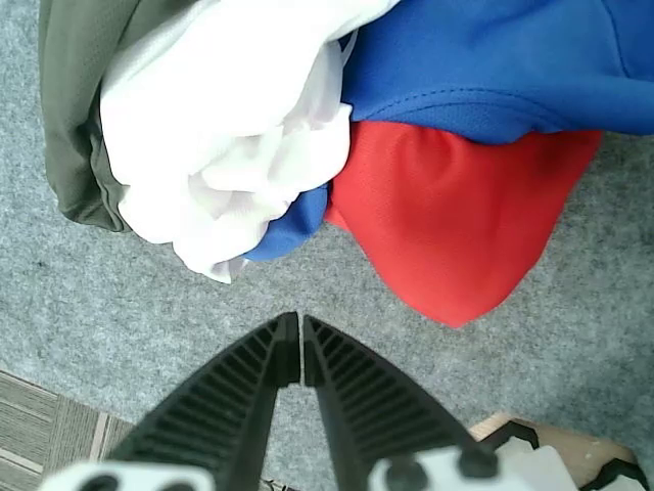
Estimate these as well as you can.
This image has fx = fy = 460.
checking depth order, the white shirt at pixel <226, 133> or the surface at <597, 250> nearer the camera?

white shirt at pixel <226, 133>

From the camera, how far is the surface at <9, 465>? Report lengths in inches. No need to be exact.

47

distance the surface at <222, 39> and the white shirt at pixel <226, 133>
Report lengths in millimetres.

25

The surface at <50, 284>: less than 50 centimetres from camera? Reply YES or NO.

YES

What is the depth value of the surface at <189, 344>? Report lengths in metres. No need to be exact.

0.27

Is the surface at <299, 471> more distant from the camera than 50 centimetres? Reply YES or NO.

NO

